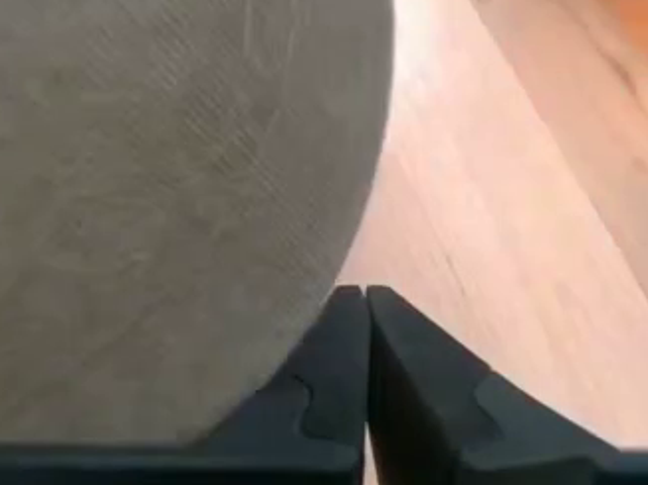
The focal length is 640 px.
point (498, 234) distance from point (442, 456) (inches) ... 11.2
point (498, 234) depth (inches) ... 13.2
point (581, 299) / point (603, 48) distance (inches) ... 6.5
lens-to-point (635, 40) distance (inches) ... 14.7
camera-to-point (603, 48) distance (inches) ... 14.9
